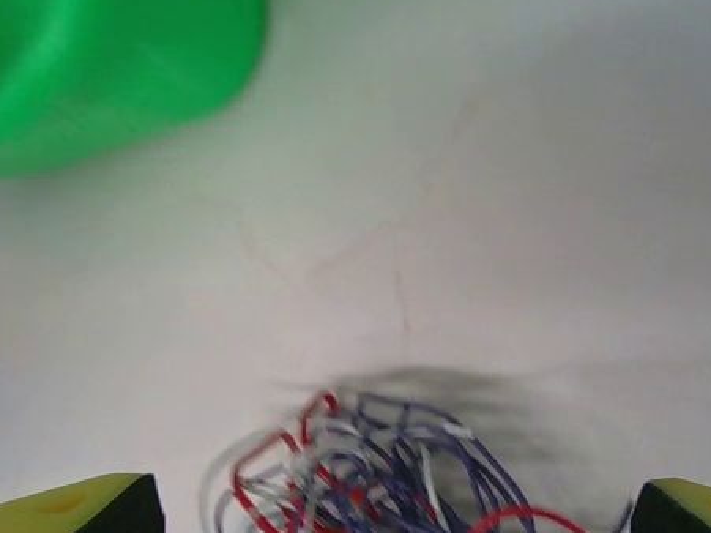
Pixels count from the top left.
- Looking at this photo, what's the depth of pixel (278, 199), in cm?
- 24.5 centimeters
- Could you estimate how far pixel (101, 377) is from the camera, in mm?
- 302 millimeters
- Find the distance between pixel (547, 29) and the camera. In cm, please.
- 18.8 centimeters
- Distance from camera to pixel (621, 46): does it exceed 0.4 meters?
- No
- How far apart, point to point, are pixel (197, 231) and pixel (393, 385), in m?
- 0.116 meters
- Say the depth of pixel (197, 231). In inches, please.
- 10.7 inches
